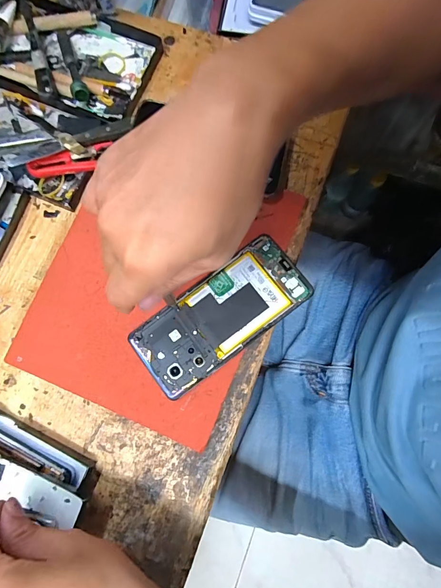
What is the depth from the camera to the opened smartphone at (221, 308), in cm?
30.9
